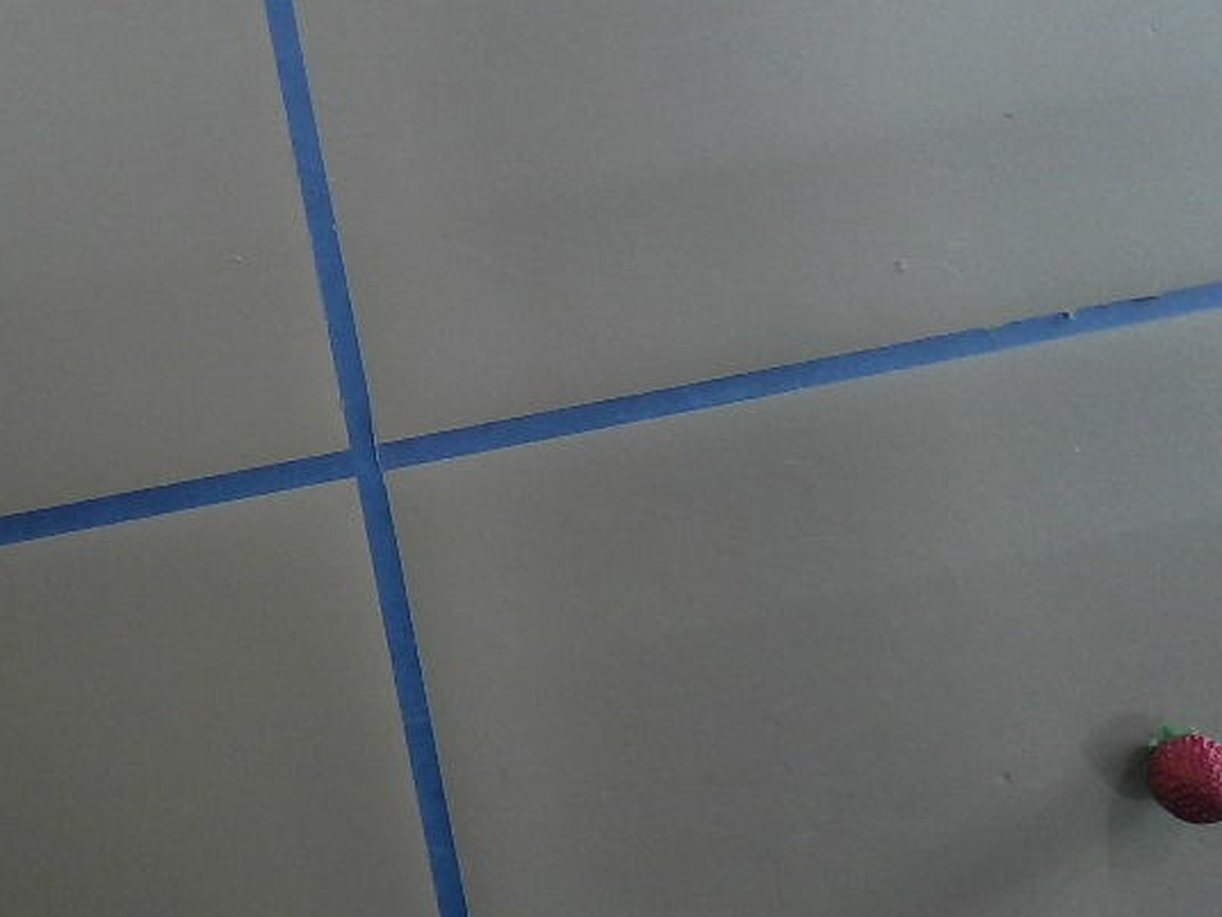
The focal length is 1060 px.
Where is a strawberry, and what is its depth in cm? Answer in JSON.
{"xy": [1188, 774], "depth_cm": 36.7}
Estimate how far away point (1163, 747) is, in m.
0.379
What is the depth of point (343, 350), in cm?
37.5
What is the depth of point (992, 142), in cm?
39.6
